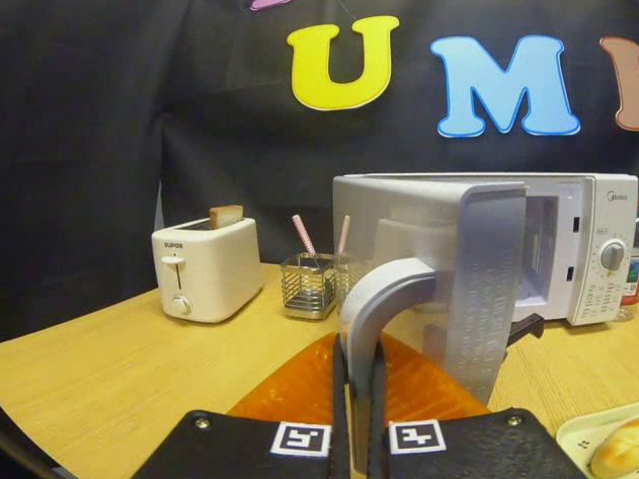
lens-to-door handle located at (375, 303) distance: 11.5 cm
the spot at pixel (583, 82) z distance from camera: 49.1 cm
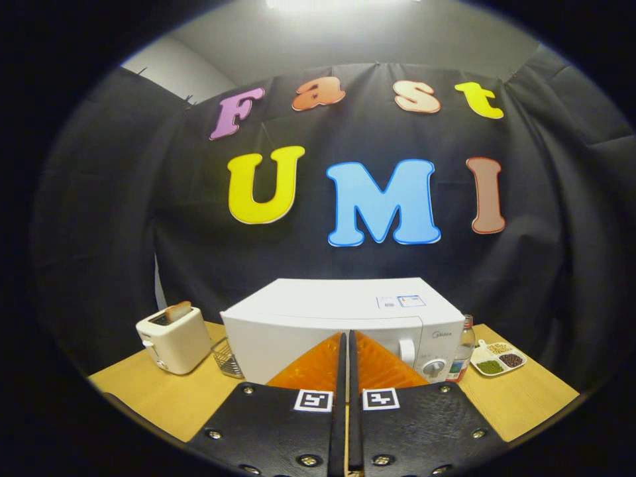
lens-to-bread slice located at (177, 310) distance: 44.1 cm
the bottle located at (464, 348) z distance from camera: 26.6 cm
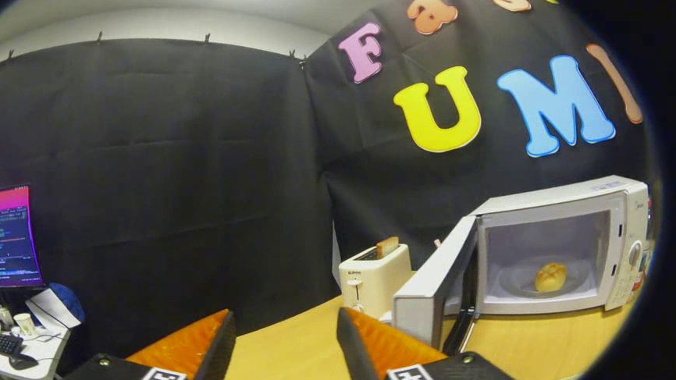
lens-to-spot at pixel (333, 147) distance: 109.5 cm
the spot at pixel (349, 236) z distance from camera: 106.0 cm
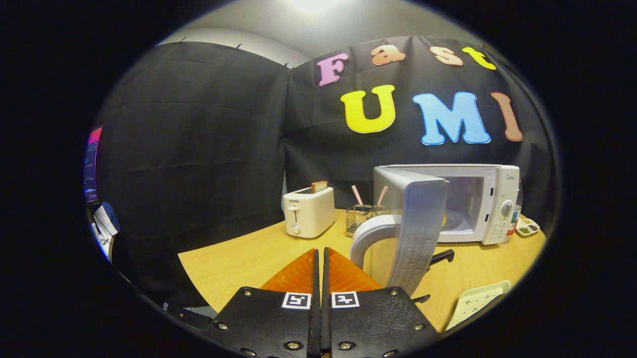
lens-to-toaster located at (310, 211) distance: 46.5 cm
the pale wooden table located at (259, 258) z distance from camera: 36.1 cm
